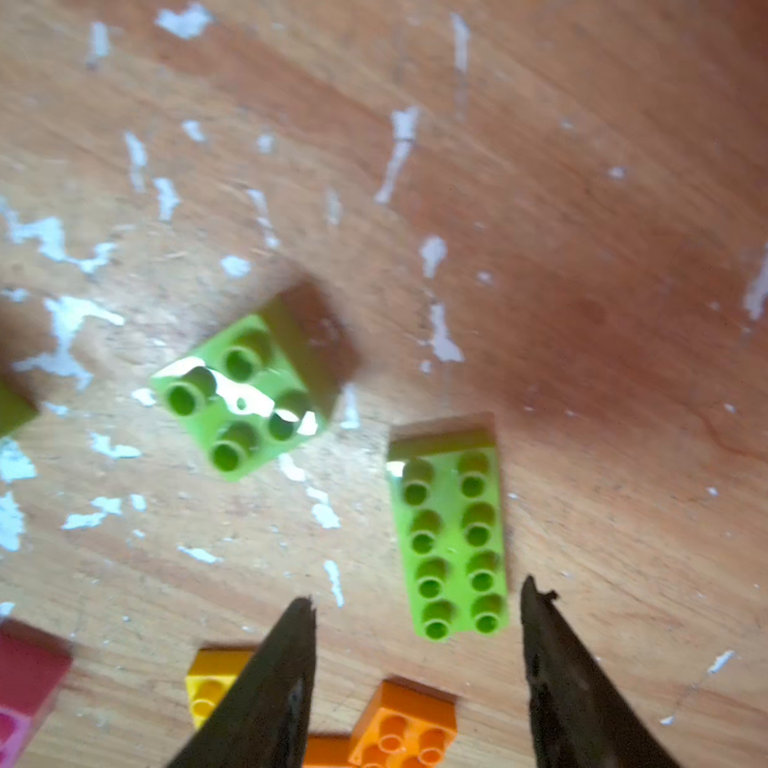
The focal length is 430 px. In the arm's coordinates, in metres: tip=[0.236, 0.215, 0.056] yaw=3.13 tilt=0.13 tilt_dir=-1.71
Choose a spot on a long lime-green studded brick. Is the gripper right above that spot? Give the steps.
Long lime-green studded brick: at (450, 538)
Going straight down, the gripper lands at: (421, 524)
Error right in the picture ≈ 0.009 m
Error up in the picture ≈ -0.007 m
Picture right, in the arm's axes = (cos(yaw), sin(yaw)) = (cos(3.13), sin(3.13)) = (-1.000, 0.012)
Picture up, in the arm's axes = (-sin(yaw), cos(yaw)) = (-0.012, -1.000)
Move = error right · picture right + error up · picture up = 0.009 · (-1.000, 0.012) + (-0.007) · (-0.012, -1.000) = (-0.009, 0.007) m
New position = tip + move = (0.236, 0.215) + (-0.009, 0.007) = (0.227, 0.222) m
Length of the move = √((-0.009)² + 0.007²) = 0.011 m
Lined up (within 0.02 m)? 0.011 < 0.02, so yes
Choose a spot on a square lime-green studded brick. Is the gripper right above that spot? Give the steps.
Square lime-green studded brick: at (244, 392)
Going straight down, the gripper lands at: (421, 524)
Error right in the picture ≈ -0.042 m
Error up in the picture ≈ 0.042 m
Picture right, in the arm's axes = (cos(yaw), sin(yaw)) = (cos(3.13), sin(3.13)) = (-1.000, 0.012)
Picture up, in the arm's axes = (-sin(yaw), cos(yaw)) = (-0.012, -1.000)
Move = error right · picture right + error up · picture up = -0.042 · (-1.000, 0.012) + 0.042 · (-0.012, -1.000) = (0.041, -0.043) m
New position = tip + move = (0.236, 0.215) + (0.041, -0.043) = (0.277, 0.172) m
Length of the move = √(0.041² + (-0.043)²) = 0.059 m
Lined up (within 0.02 m)? 0.059 ≥ 0.02, so no
